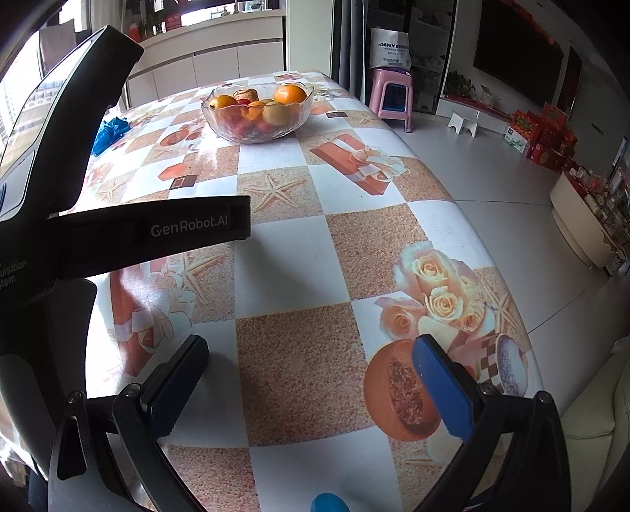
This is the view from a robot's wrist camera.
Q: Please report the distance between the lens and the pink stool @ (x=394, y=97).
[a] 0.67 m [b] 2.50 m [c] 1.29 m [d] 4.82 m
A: c
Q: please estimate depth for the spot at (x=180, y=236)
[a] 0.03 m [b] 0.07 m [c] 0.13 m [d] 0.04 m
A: b
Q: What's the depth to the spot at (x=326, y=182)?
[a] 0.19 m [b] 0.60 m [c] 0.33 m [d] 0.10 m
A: a
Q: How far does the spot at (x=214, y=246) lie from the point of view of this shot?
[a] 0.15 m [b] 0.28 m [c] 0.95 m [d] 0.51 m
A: a
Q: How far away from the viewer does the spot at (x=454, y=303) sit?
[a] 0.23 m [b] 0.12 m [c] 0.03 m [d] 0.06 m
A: b
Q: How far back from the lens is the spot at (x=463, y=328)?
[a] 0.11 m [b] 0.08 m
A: a
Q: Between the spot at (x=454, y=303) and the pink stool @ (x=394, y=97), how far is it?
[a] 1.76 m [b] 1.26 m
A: a
